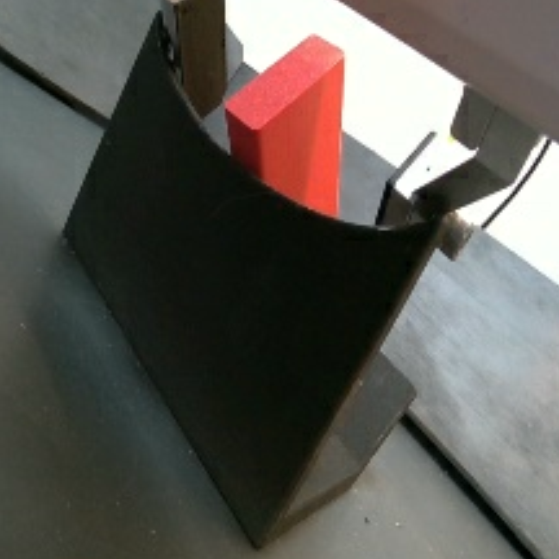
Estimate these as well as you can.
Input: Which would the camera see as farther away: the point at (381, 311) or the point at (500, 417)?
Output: The point at (500, 417).
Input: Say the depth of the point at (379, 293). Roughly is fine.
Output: 10 centimetres.
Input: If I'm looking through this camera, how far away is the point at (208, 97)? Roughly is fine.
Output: 15 centimetres.
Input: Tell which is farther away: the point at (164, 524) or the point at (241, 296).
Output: The point at (241, 296).
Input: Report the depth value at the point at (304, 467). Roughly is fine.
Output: 10 centimetres.
